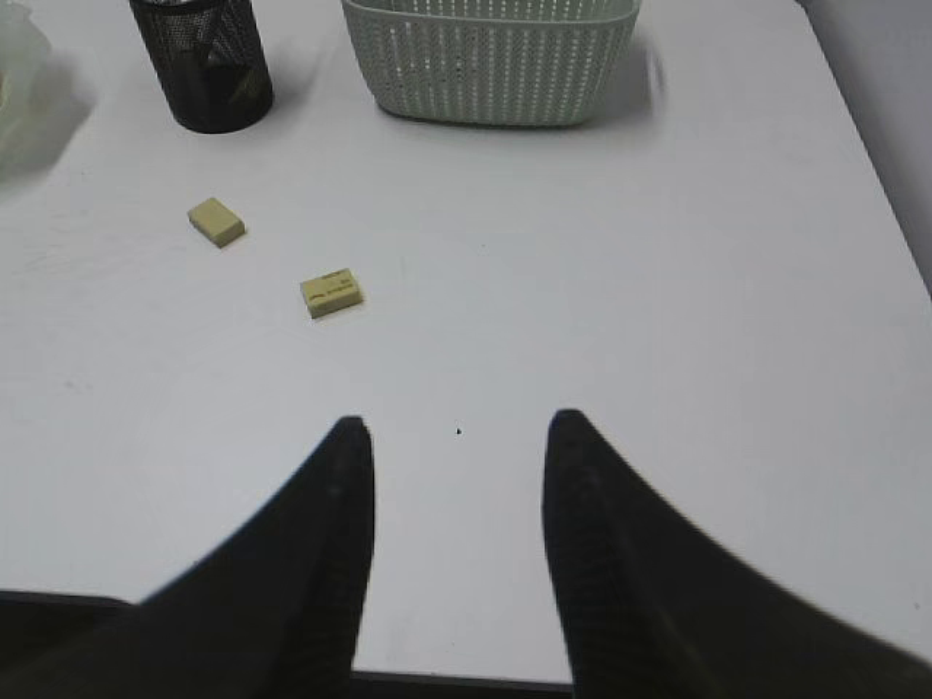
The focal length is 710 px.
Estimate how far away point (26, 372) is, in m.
0.399
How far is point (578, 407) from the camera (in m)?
0.383
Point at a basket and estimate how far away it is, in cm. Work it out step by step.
Location: (491, 58)
Opposite edges: (358, 64), (616, 64)
Size in the image = 616 − 358 = 258 px
Real size ≈ 17.7 cm
Depth = focal length × real size ÷ size in the image = 710 × 17.7 ÷ 258 = 48.7 cm
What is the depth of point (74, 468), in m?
0.365
